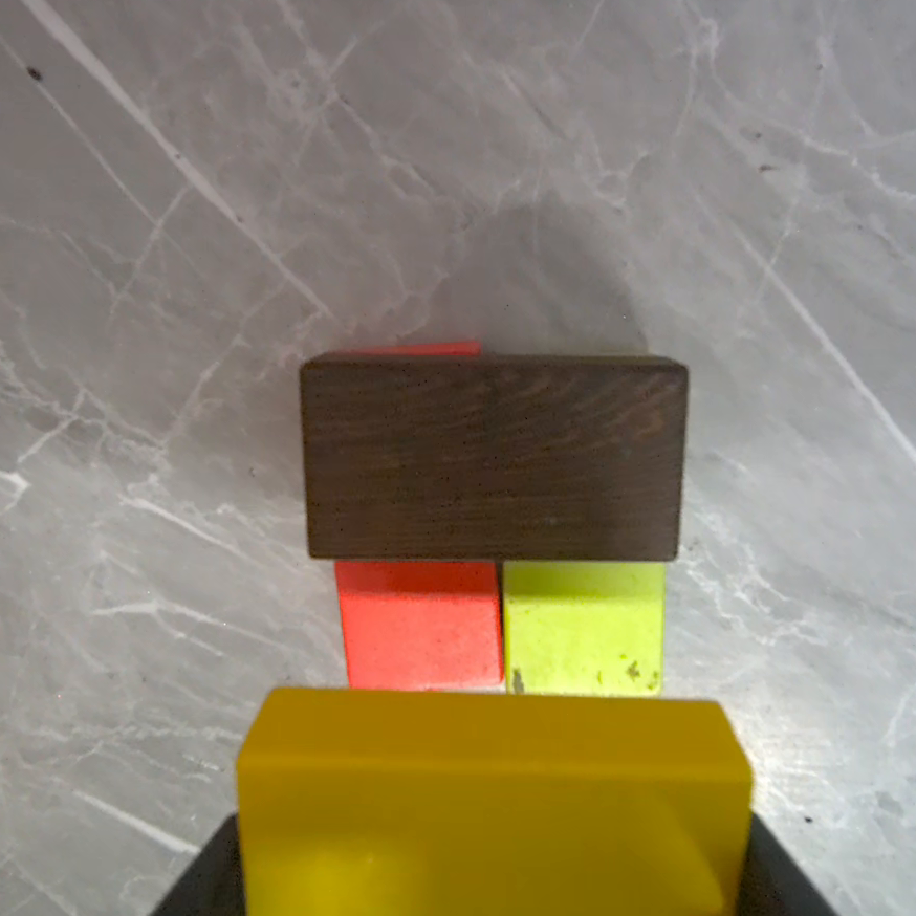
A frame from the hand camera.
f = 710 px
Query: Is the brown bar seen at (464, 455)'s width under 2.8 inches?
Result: Yep.
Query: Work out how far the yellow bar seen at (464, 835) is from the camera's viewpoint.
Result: Roughly 8.3 centimetres from the viewpoint.
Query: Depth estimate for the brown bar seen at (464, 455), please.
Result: Its depth is about 10.9 centimetres.
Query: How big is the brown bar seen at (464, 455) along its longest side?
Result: around 5.9 centimetres
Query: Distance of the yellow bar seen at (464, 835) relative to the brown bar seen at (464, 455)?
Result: I'd say 4.9 centimetres.
